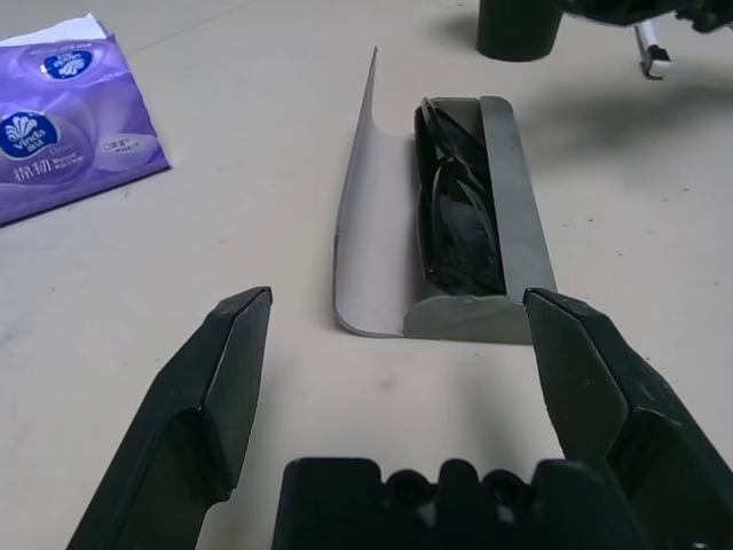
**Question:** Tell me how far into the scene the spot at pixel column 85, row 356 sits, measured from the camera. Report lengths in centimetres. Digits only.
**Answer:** 17.9

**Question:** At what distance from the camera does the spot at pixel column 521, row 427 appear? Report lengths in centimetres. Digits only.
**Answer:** 14.8

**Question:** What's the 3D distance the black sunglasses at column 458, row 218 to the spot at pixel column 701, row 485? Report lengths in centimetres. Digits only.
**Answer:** 12.2

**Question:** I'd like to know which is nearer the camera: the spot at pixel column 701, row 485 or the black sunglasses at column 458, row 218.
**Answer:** spot at pixel column 701, row 485

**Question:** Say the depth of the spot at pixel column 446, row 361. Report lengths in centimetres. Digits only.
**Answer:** 16.8

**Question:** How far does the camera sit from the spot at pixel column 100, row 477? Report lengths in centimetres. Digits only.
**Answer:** 14.5

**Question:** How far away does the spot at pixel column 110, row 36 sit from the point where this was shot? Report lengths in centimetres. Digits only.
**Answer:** 25.3

